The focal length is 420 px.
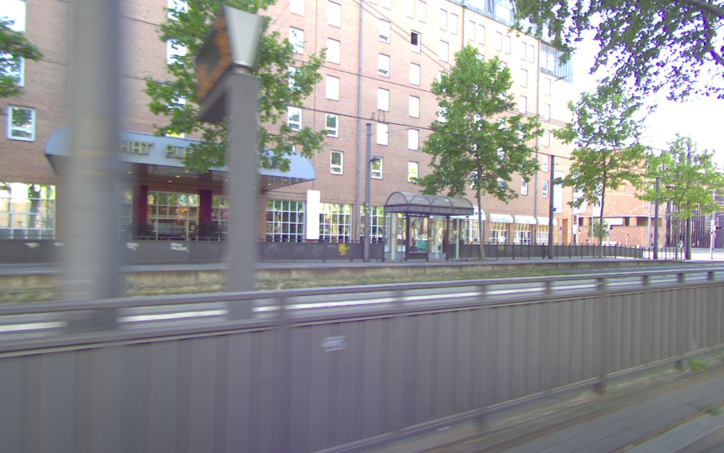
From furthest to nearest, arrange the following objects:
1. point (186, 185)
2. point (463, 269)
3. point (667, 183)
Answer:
point (667, 183) → point (186, 185) → point (463, 269)

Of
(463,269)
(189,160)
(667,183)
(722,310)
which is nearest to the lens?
(722,310)

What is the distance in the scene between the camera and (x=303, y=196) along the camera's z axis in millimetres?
31397

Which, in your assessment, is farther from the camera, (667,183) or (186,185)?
(667,183)

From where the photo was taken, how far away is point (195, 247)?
51.7ft

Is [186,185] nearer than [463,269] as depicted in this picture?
No

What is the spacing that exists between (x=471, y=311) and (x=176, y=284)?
8.07m

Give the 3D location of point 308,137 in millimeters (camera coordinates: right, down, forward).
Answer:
(-2177, -3474, 17091)

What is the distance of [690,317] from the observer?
4571 mm

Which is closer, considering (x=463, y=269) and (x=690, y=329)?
(x=690, y=329)

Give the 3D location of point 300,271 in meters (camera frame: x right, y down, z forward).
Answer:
(-2.12, 1.49, 14.53)

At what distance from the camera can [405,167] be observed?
36773 mm

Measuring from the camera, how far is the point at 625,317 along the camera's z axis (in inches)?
152

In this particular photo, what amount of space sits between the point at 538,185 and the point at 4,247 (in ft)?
154

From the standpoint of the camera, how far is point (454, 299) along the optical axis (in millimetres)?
7728

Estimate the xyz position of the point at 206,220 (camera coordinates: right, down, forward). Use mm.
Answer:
(-9868, -363, 26343)

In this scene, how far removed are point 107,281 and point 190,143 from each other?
726 cm

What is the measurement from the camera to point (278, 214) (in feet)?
100

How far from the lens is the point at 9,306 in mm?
7720

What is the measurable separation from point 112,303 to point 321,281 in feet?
18.7

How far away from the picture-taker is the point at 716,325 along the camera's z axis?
16.0 ft

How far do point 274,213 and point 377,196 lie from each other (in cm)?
941

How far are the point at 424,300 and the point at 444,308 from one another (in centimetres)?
85
